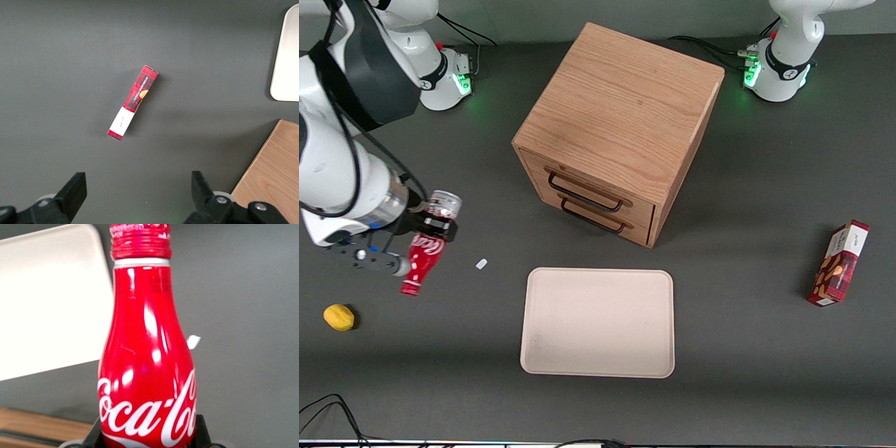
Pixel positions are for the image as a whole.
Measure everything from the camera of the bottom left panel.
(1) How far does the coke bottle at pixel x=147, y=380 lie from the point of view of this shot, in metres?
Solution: 0.102 metres
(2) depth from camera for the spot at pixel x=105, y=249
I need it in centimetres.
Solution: 49.3 centimetres
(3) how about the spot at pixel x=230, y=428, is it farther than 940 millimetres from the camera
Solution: No
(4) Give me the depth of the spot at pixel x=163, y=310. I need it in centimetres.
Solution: 10.8 centimetres
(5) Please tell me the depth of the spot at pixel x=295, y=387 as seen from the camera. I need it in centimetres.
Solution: 51.3 centimetres
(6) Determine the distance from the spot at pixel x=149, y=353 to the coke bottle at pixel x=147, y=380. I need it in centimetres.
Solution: 1.1 centimetres
